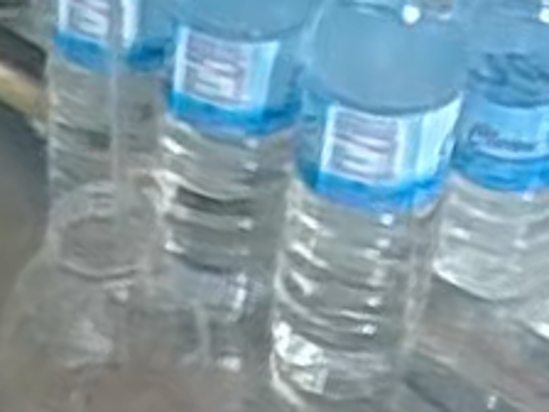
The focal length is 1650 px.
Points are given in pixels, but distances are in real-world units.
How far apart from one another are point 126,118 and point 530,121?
16.3cm

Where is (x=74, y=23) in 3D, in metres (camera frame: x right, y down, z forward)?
(-0.079, -0.072, 0.663)

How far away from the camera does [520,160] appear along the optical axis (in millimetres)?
673

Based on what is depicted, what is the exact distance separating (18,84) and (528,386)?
30.3cm

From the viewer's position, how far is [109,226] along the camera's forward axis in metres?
0.698

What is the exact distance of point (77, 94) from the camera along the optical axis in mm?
677

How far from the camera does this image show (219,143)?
643 mm

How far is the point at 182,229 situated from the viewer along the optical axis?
2.266 feet

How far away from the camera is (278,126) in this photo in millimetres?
636

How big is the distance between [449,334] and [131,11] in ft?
0.628

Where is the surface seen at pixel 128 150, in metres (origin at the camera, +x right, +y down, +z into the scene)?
(-0.059, -0.022, 0.679)

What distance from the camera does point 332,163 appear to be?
603 mm

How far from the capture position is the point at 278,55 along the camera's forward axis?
623 millimetres

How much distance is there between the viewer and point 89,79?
673mm

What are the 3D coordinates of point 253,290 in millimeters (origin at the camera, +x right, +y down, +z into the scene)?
(-9, 36, 698)
